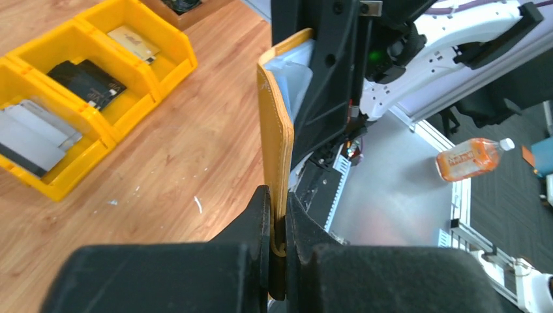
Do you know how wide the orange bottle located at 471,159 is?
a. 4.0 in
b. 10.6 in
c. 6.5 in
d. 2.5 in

a

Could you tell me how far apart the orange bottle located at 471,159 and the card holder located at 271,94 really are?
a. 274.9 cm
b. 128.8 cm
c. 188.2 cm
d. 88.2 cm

d

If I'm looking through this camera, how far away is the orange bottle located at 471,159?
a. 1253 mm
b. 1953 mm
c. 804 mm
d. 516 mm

c

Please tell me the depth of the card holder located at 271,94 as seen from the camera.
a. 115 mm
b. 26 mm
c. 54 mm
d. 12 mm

a

